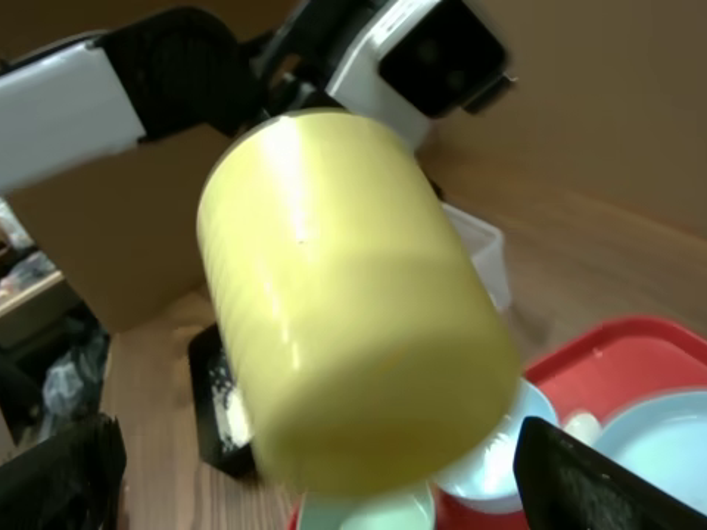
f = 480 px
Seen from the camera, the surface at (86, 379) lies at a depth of 1803 millimetres.
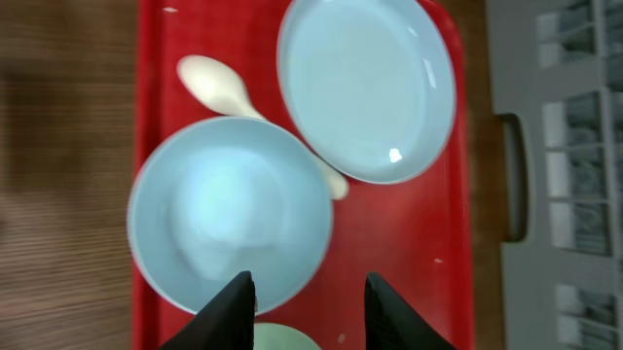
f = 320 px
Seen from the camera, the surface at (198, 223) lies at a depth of 219 millimetres.
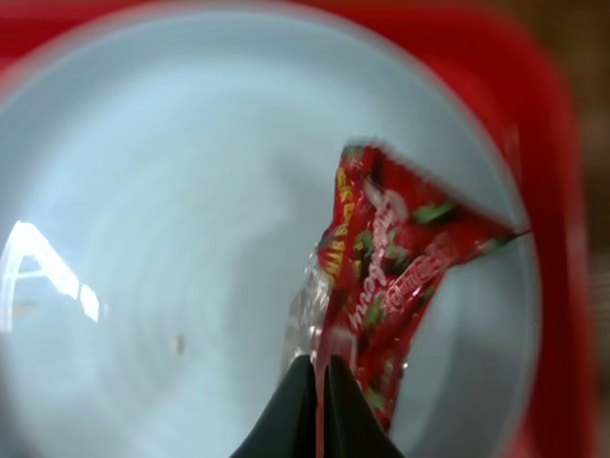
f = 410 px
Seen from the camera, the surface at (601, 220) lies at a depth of 153 millimetres.
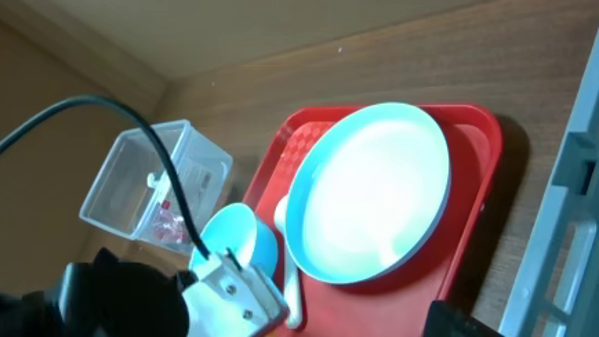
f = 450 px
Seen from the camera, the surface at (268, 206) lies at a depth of 553 millimetres.
